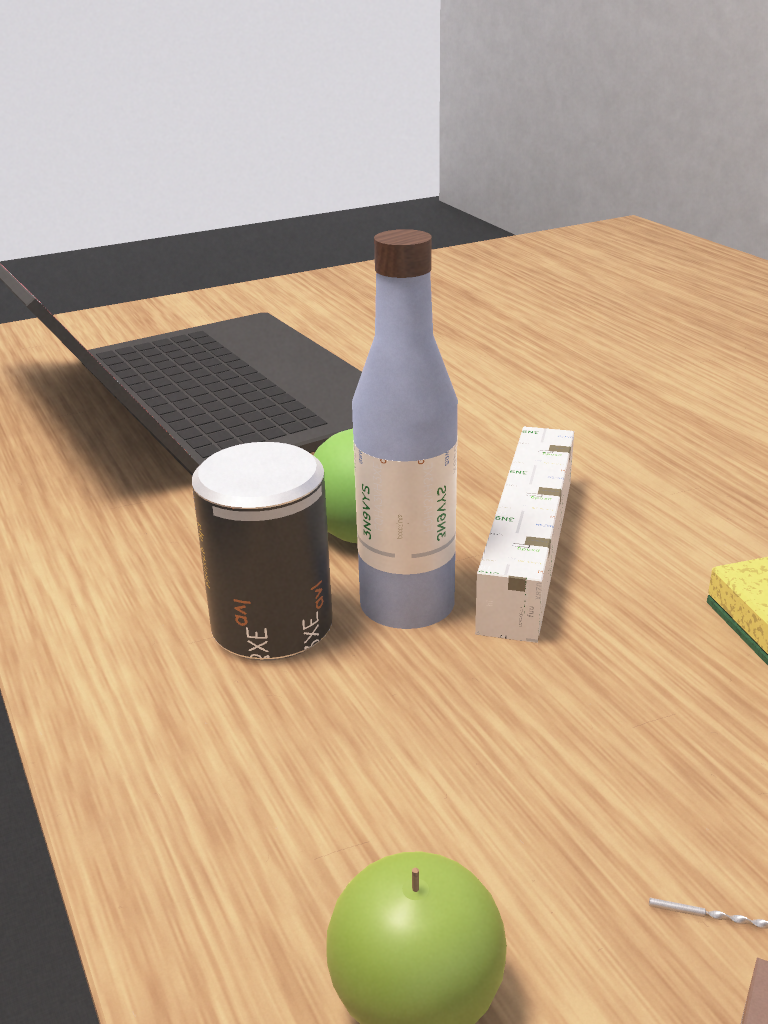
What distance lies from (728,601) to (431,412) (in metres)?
0.218

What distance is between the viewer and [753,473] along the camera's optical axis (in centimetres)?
78.9

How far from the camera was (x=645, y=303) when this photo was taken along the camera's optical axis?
1.128 metres

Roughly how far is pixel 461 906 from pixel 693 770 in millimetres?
190

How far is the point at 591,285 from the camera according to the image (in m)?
1.185

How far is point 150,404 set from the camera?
892 millimetres

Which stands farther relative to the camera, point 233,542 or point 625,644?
point 625,644

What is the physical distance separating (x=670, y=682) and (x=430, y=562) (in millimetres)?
152

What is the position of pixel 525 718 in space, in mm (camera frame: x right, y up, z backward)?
(76, -111, -557)

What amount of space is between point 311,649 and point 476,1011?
0.268 m

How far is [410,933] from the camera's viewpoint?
0.370 metres

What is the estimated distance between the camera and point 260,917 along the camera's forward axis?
1.477 feet

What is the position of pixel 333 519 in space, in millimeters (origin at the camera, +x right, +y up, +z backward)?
(-33, -5, -680)

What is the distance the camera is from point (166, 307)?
115.1 centimetres

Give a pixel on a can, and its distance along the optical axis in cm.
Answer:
(264, 549), 56.1 cm

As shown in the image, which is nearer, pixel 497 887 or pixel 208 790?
pixel 497 887

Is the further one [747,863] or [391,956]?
[747,863]

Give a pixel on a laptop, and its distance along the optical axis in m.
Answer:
(219, 382), 0.931 m

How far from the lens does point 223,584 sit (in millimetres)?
580
